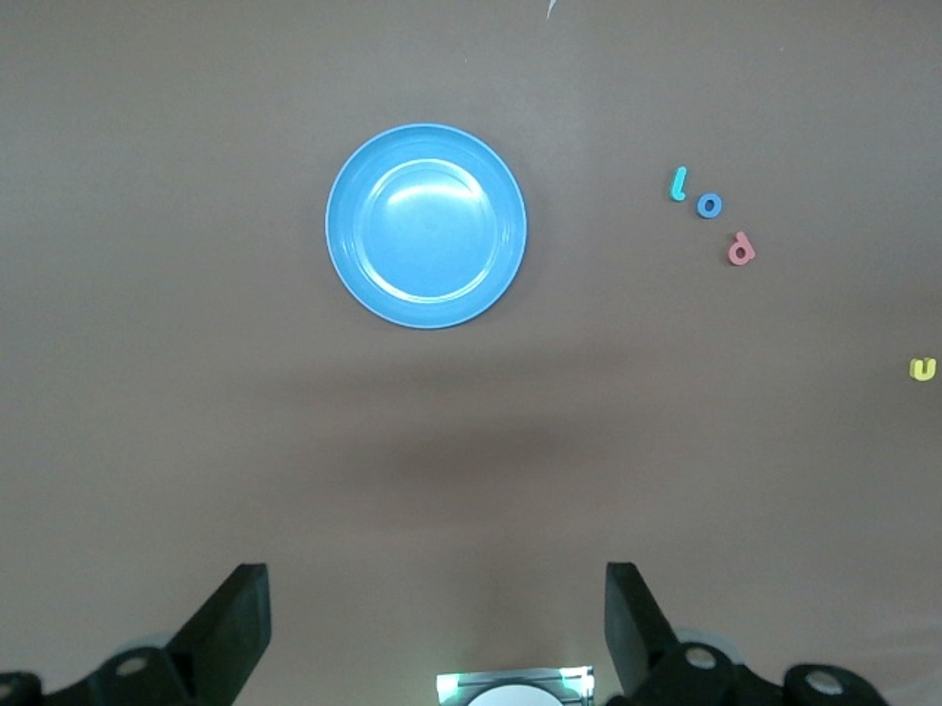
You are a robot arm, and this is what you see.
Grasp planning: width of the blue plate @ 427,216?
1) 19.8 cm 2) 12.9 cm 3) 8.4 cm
1) 19.8 cm
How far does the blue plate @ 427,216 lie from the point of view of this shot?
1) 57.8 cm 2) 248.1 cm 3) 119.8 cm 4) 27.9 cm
1) 57.8 cm
